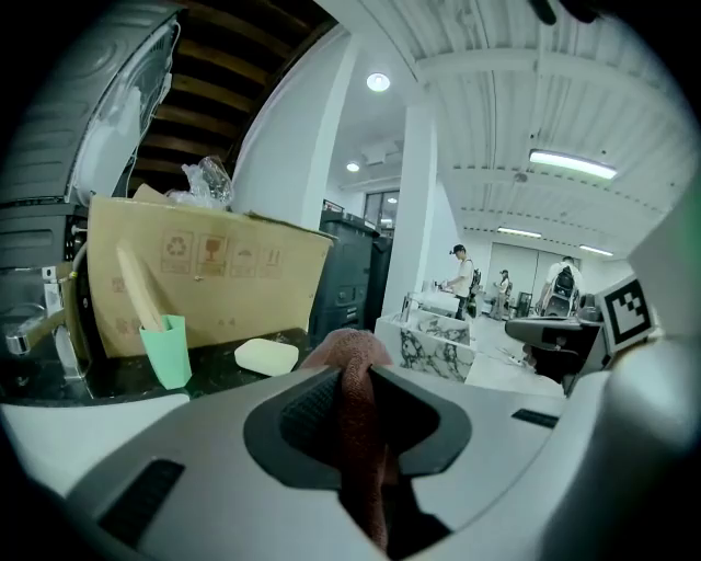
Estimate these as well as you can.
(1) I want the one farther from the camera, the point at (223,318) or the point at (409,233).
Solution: point at (409,233)
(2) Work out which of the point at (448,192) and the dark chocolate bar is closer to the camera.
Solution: Not in the image.
